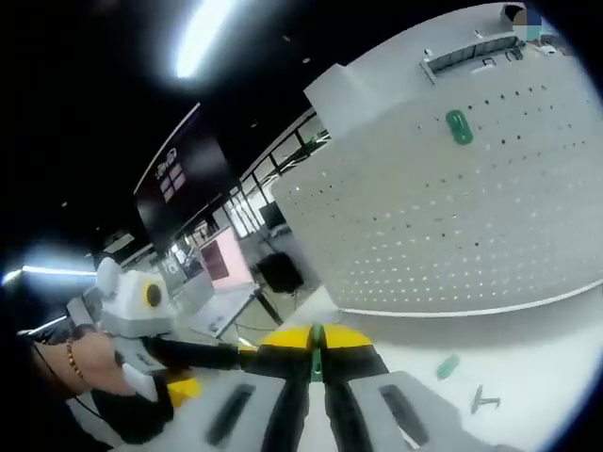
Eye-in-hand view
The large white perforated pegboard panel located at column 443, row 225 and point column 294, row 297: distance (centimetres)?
276.7

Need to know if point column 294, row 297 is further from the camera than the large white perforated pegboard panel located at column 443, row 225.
yes

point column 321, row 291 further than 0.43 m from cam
yes

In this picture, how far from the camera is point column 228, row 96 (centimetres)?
207.1

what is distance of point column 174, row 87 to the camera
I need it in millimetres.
1360

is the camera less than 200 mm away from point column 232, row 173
no

